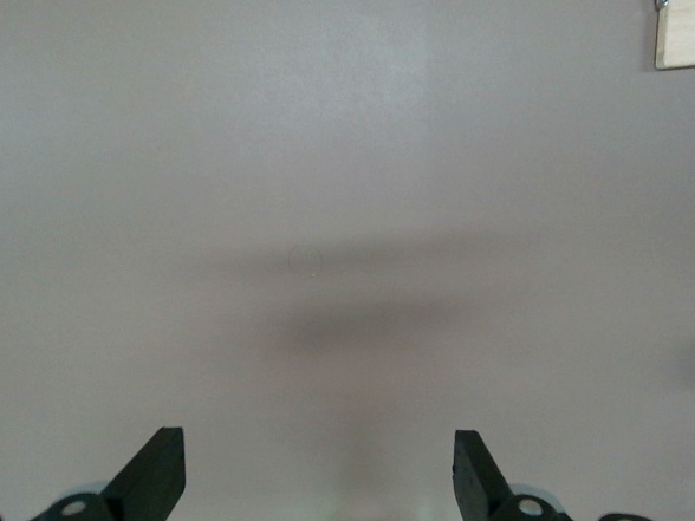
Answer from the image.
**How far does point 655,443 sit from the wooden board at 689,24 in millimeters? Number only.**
523

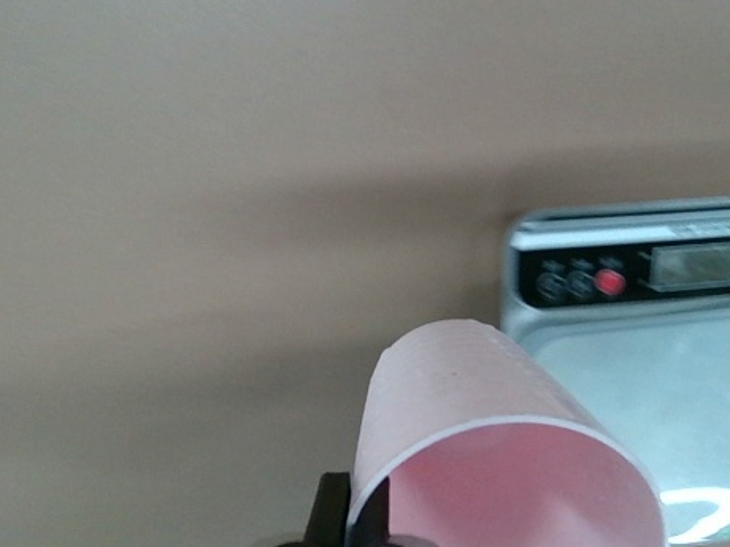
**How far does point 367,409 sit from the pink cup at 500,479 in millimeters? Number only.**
57

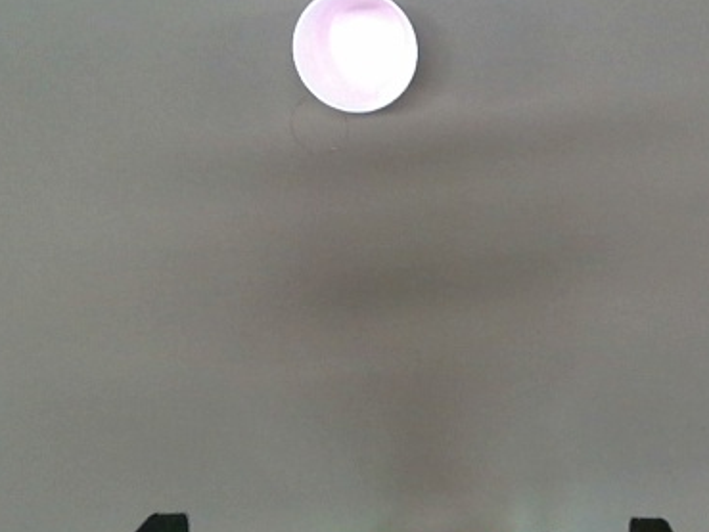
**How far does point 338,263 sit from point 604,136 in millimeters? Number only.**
232

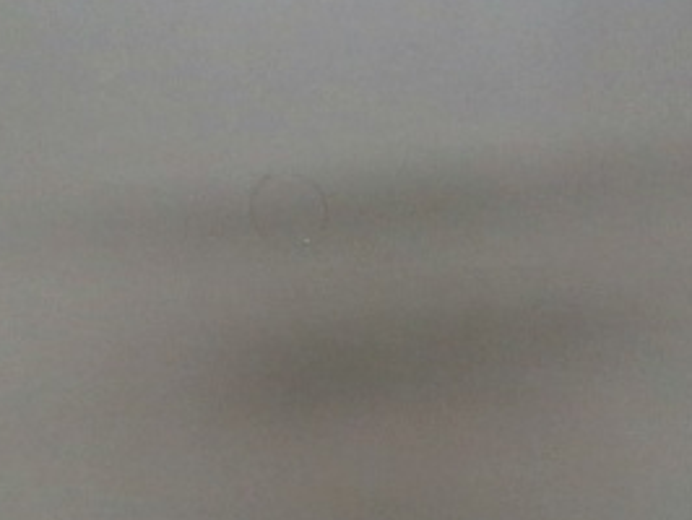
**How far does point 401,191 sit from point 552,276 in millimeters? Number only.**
98

